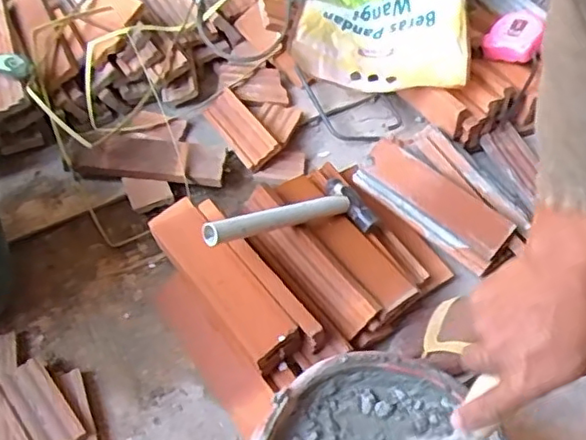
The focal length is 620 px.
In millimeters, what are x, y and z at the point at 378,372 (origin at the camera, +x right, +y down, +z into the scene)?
(90, 161, 654)

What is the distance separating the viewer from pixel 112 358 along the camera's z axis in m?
0.786

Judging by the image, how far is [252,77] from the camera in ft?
3.340

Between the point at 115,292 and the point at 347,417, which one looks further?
the point at 115,292

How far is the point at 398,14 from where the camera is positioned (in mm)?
1007

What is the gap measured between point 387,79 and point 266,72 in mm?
203

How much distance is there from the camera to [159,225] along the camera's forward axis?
77.3 centimetres

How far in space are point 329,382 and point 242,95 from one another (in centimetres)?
53.2

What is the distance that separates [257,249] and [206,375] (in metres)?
0.170

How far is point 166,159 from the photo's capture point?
2.967ft

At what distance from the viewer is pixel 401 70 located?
965mm

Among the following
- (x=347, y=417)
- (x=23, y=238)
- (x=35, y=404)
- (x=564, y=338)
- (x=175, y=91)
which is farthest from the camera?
(x=175, y=91)

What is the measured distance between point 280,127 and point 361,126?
0.141 meters

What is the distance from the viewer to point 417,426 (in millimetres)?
636

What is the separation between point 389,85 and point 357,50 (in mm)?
94

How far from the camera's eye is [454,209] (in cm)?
85.6

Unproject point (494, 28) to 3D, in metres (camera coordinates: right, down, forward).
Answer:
(0.326, -0.310, 0.999)

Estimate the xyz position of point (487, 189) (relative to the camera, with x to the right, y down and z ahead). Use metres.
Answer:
(0.281, -0.044, 0.895)

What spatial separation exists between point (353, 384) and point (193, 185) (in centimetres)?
40.4

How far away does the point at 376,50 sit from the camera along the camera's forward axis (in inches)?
39.33

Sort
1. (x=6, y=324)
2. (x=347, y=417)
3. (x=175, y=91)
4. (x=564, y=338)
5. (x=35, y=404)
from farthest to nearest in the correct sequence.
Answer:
(x=175, y=91) → (x=6, y=324) → (x=35, y=404) → (x=347, y=417) → (x=564, y=338)

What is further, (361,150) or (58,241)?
(361,150)

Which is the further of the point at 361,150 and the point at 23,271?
the point at 361,150
